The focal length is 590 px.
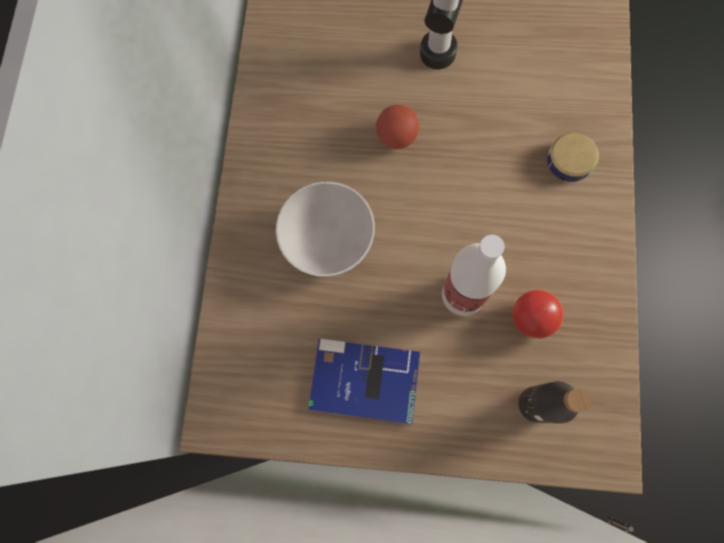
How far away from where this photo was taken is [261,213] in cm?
109.2

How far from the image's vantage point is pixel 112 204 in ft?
2.442

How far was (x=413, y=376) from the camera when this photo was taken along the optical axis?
3.261 ft

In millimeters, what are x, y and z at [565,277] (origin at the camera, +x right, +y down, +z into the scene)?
(358, 10, 1036)

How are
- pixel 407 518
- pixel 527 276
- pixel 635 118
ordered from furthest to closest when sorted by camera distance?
pixel 635 118
pixel 527 276
pixel 407 518

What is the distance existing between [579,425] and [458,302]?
0.961 feet

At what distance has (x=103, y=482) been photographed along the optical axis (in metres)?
1.849

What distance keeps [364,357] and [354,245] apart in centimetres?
20.2

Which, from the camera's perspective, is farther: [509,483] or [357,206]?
[509,483]

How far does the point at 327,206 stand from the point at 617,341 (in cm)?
55.7

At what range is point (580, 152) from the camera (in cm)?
105.4

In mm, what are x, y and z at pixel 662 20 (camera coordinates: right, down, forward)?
(1100, -918, 2152)

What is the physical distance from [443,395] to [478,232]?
0.298 m

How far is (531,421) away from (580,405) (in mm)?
224

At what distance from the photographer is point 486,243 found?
2.450ft

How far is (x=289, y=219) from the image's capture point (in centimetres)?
104.5

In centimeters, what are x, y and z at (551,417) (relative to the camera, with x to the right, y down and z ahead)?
(27.0, 20.8, 83.9)

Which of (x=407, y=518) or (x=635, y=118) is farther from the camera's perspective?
(x=635, y=118)

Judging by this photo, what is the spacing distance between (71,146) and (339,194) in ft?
1.613

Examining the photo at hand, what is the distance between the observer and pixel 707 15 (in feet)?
7.047

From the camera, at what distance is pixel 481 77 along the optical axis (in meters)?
1.139

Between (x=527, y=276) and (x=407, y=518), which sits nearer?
(x=407, y=518)

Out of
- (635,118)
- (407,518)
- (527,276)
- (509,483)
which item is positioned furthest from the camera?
(635,118)
